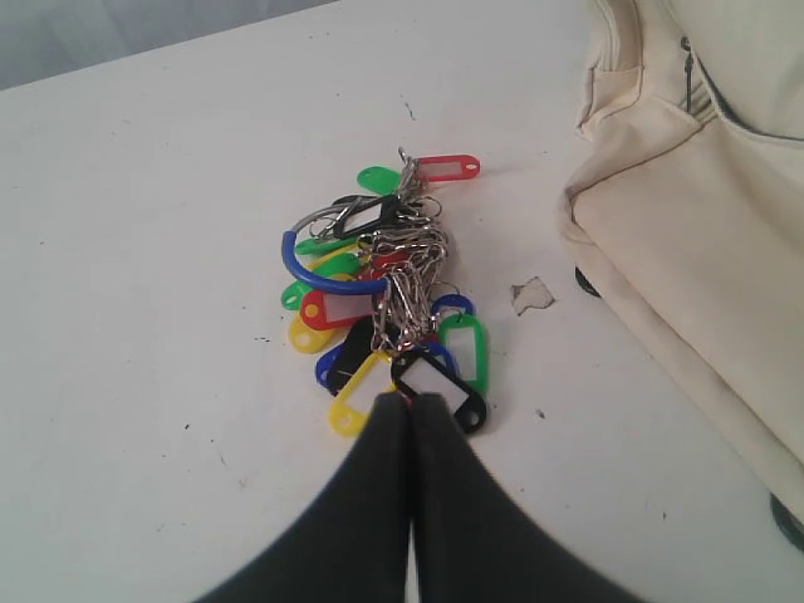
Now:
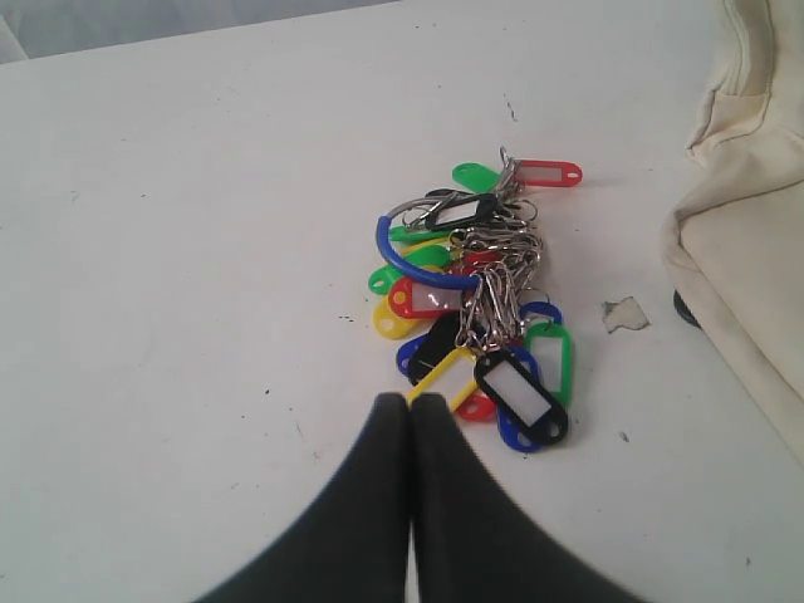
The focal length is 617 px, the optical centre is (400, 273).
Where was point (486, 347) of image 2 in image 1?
[401, 347]
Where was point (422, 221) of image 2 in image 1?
[330, 231]
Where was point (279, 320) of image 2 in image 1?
[193, 351]
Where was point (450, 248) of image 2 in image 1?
[358, 253]
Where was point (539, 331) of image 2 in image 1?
[451, 323]
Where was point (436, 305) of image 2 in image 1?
[349, 313]
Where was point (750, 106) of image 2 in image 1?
[627, 79]
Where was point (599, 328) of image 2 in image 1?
[509, 312]
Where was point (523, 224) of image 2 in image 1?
[427, 220]
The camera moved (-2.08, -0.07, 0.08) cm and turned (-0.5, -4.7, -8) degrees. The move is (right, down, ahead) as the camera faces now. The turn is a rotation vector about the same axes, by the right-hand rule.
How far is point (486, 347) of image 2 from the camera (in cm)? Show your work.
Same point in image 1: (401, 347)
Lens distortion: small
With the camera's turn undone = (401, 347) rotated by (0.5, 4.7, 8) degrees = (442, 345)
Shift in x = 442 - 486 = -44 px
Pixels from centre = 442 - 400 = 42 px
Depth = (focal length * move right - pixels from centre * move ahead) / shift = (617 * (-2.08) - 42 * 0.08) / (-44) = (-1283.36 - 3.36) / (-44) = -1286.72 / (-44) = 29.2 cm
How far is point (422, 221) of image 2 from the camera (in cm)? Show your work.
Same point in image 1: (330, 231)
Lens distortion: small
With the camera's turn undone = (330, 231) rotated by (0.5, 4.7, 8) degrees = (388, 220)
Shift in x = 388 - 422 = -34 px
Pixels from centre = 388 - 400 = -12 px
Depth = (focal length * move right - pixels from centre * move ahead) / shift = (617 * (-2.08) - (-12) * 0.08) / (-34) = (-1283.36 - (-0.96)) / (-34) = -1282.4 / (-34) = 37.7 cm
